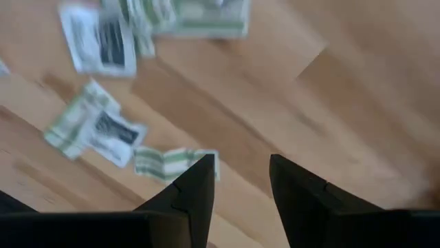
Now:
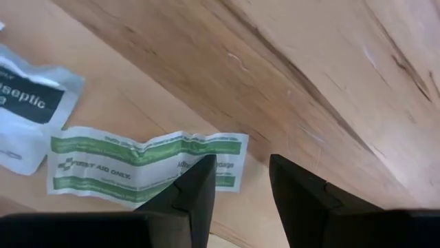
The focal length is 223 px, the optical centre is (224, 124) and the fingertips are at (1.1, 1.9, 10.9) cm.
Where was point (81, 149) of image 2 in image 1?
[144, 155]
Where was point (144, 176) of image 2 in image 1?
[166, 169]
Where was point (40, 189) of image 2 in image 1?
[130, 173]
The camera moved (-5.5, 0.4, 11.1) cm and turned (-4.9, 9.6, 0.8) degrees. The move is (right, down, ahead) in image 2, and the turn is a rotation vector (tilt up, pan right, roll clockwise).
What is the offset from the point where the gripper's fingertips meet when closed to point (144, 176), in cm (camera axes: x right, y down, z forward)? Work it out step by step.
In image 1: (166, 169)
Lens distortion: small
With the camera's turn undone = (166, 169) rotated by (4.9, -9.6, -0.8) degrees = (126, 153)
Disparity in y = 153 − 176 = -23 px
Pixels from centre = 153 − 124 = 29 px
Depth = (focal length × move down − pixels from centre × move ahead) / disparity = (223 × 0.4 − 29 × 11.1) / (-23) = (89.2 − 321.9) / (-23) = -232.7 / (-23) = 10.1 cm
Right of the camera = (x − centre x) × depth / focal length = (144 − 224) × 10.1 / 223 = -3.6 cm
Down from the camera = (y − centre y) × depth / focal length = (176 − 124) × 10.1 / 223 = 2.4 cm
From the fingertips = (right, down, depth) − fingertips = (-3.6, 2.4, 10.1) − (1.1, 1.9, 10.9) = (-4.7, 0.5, -0.8) cm
Between the fingers? maybe
